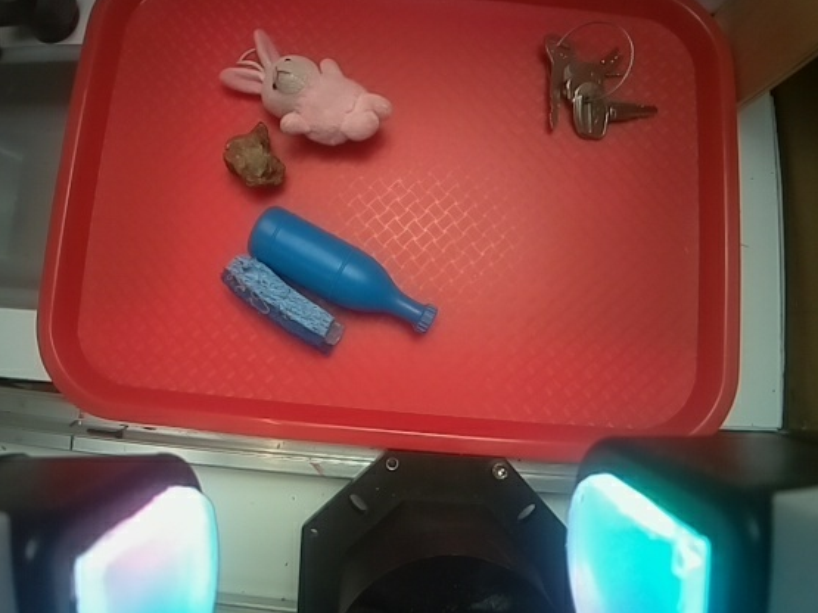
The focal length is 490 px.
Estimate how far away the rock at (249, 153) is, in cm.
27.5
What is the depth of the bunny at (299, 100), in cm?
28.8
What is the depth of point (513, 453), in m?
0.261
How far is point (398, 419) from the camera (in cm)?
27.4
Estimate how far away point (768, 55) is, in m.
0.261
